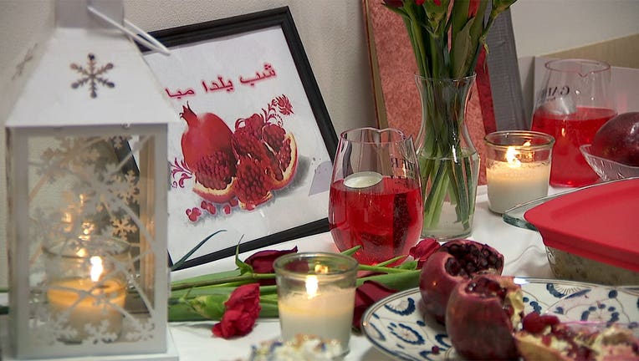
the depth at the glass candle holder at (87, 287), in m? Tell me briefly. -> Looks like 1.18 m.
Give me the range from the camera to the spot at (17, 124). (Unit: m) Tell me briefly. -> Around 1.12 m.
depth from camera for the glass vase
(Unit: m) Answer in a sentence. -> It's roughly 1.49 m from the lens.
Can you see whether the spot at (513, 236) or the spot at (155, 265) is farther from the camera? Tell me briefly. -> Farther: the spot at (513, 236)
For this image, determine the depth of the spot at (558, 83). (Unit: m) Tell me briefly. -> 1.74 m.
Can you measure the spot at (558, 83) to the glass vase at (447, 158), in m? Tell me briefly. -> Around 0.32 m.
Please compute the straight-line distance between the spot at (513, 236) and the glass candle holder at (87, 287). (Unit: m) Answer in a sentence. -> It comes to 0.55 m.
